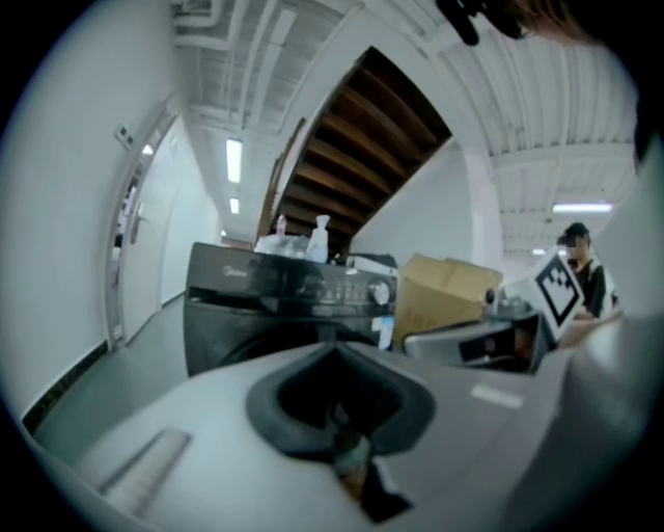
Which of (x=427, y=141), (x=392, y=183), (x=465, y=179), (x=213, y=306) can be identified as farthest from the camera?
(x=392, y=183)

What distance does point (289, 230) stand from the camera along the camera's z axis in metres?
2.061

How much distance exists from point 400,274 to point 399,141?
1.405 meters

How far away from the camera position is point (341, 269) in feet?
1.288

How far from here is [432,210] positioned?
1493 mm

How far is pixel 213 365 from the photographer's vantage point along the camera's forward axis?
0.837ft

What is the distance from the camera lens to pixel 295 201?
1778mm

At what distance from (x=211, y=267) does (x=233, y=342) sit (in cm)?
16.2

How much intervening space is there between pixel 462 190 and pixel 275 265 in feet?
6.012

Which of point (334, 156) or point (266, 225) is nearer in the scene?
point (334, 156)

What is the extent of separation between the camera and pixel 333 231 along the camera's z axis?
235.1cm

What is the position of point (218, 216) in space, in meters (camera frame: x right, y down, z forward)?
(-3.195, -1.397, 3.679)

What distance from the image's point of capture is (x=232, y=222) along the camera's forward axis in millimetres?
3921

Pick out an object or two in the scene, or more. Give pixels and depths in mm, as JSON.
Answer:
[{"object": "machine", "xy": [280, 300], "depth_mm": 323}]

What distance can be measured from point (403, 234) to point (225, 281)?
6.276 ft

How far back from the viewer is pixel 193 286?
25.4 cm

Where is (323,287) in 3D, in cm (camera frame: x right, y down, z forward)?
(-2.4, 4.9, 36.7)

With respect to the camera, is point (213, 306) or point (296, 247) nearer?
point (213, 306)
